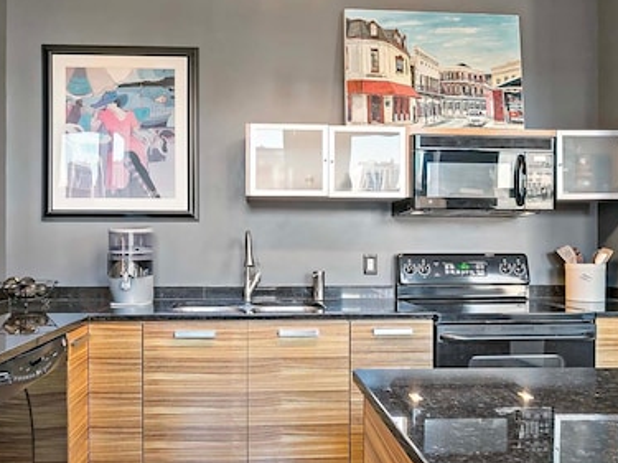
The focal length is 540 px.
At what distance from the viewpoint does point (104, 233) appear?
2912mm

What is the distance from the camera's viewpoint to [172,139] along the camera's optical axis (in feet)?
9.67

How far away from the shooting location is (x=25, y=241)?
2.85 m

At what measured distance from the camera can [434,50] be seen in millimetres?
3191

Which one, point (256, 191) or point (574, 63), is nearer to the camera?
point (256, 191)

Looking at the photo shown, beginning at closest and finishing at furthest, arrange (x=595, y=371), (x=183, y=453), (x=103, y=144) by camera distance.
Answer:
(x=595, y=371), (x=183, y=453), (x=103, y=144)

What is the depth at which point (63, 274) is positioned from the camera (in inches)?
113

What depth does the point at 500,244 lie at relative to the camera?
3.25 meters

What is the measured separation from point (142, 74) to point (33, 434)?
1.97m

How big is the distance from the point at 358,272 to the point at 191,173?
1087 mm

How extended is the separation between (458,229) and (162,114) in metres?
1.80

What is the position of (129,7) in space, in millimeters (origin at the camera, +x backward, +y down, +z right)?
(-2964, -1233, -994)

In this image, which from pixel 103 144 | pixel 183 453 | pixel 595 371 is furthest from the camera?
pixel 103 144

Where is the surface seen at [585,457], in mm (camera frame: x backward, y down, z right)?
(-812, 328, 398)

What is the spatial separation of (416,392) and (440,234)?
2.14 metres

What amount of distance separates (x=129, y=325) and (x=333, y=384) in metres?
0.98

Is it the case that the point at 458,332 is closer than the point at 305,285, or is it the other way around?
the point at 458,332

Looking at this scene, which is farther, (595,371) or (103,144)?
(103,144)

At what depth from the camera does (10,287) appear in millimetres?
2559

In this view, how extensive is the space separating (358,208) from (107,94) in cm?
152

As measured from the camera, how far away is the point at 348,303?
291 cm

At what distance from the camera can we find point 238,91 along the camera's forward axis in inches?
120

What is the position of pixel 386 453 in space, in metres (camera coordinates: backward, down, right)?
(-1.11, 0.46, 0.16)
